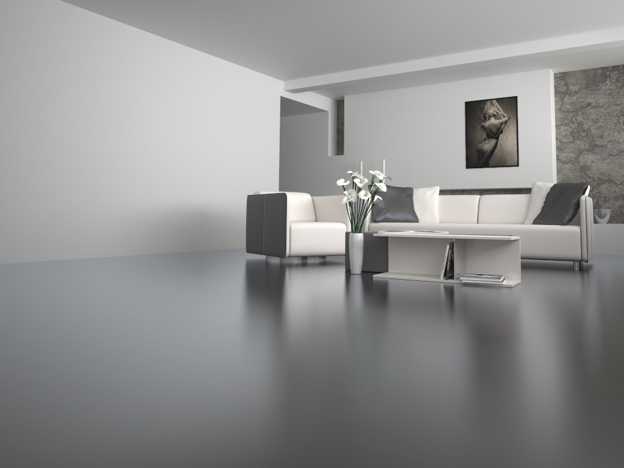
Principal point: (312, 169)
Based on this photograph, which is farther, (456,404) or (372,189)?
(372,189)

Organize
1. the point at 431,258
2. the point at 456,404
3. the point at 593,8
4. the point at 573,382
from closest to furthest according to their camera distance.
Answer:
the point at 456,404, the point at 573,382, the point at 431,258, the point at 593,8

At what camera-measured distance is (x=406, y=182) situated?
8.41 m

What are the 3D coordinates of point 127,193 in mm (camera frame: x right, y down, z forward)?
(-1981, 256, 5766)

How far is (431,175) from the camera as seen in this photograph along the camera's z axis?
322 inches

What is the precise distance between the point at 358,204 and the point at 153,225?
3.80m

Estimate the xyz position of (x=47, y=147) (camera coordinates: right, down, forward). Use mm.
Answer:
(-2481, -205, 5040)

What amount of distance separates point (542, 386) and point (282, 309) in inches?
52.3

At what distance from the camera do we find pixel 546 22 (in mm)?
5642

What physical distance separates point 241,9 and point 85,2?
152 centimetres

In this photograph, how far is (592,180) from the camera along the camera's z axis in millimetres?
7229

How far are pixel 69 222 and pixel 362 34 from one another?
3672 mm

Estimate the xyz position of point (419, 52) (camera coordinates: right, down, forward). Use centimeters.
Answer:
(134, -147, 670)

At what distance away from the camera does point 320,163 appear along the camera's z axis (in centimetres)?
933

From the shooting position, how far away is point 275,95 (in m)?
8.04

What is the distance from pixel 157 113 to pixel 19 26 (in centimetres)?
169

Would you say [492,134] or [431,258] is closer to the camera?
[431,258]

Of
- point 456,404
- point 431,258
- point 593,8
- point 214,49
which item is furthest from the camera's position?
point 214,49

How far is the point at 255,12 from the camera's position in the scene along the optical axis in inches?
215

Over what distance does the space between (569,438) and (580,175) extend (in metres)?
7.01

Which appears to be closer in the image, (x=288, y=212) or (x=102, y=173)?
(x=288, y=212)

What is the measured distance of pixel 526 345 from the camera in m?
1.85

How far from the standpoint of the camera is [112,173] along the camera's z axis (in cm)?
562
